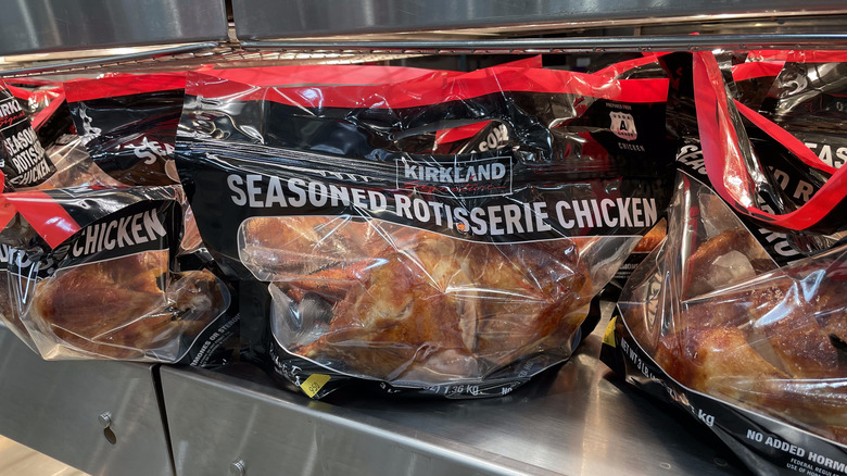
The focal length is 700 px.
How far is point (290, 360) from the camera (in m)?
0.51
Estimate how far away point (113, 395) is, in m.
0.58
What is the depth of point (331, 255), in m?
0.50
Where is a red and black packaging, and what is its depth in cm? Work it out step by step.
Position in the image: (424, 220)
Opposite edges: (202, 233), (662, 202)
Size in pixels = √((662 - 202)² + (233 - 202)²) = 461 px
Real size ≈ 33.0 cm
Distance from the camera = focal length · real size / size in pixels = 700 · 33.0 / 461 = 50.1 cm
